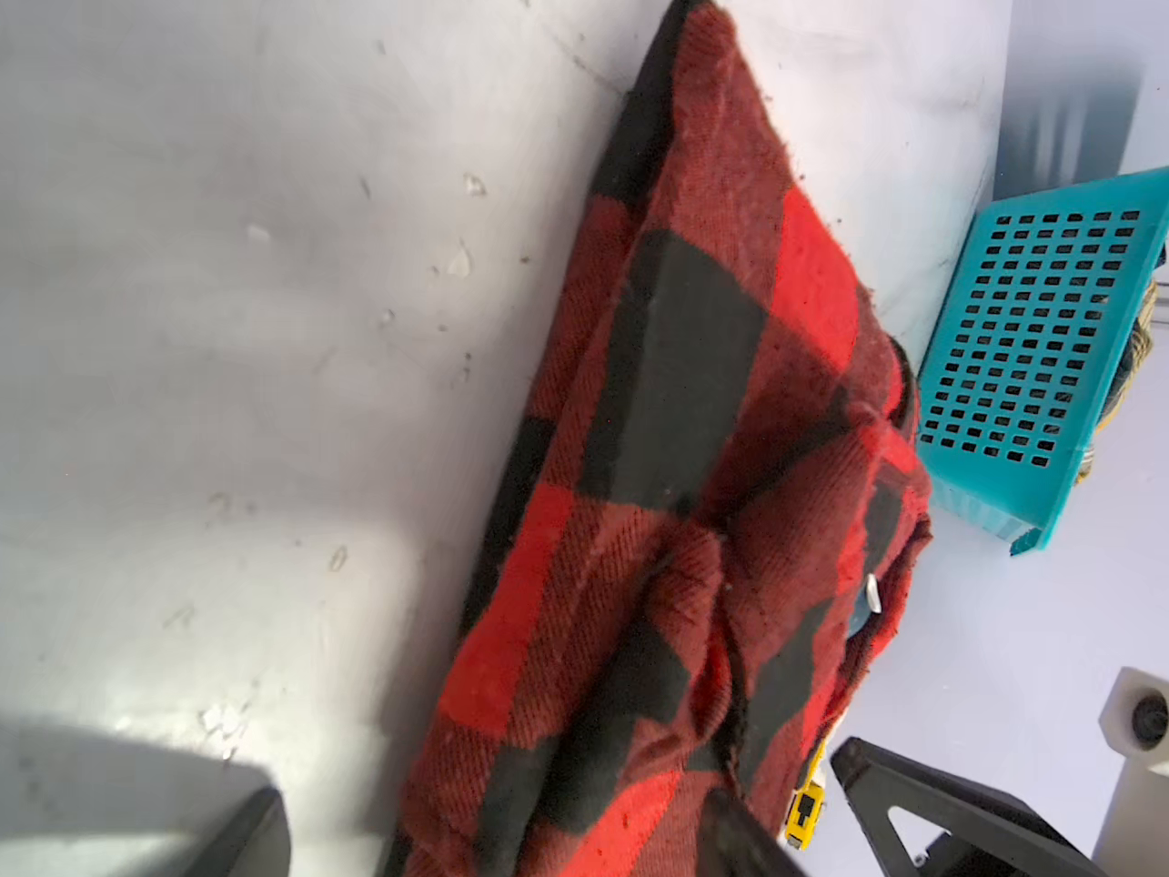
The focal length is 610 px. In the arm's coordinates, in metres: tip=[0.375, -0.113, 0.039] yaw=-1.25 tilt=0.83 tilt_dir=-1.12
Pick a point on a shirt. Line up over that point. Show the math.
Shirt: pixel (680, 504)
Spot straight below the gripper: (480, 817)
Gap right in the image ≈ 0.041 m
Gap up in the image ≈ 0.039 m
Image right, in the arm's axes = (cos(yaw), sin(yaw)) = (cos(-1.25), sin(-1.25)) = (0.315, -0.949)
Image up, in the arm's axes = (-sin(yaw), cos(yaw)) = (0.949, 0.315)
Move = gap right × image right + gap up × image up = 0.041 × (0.315, -0.949) + 0.039 × (0.949, 0.315) = (0.050, -0.027) m
Goal = tip + move = (0.375, -0.113) + (0.050, -0.027) = (0.425, -0.140) m
Length of the move = √(0.050² + (-0.027)²) = 0.057 m
Already lined up (within 0.02 m)? 0.057 ≥ 0.02, so no
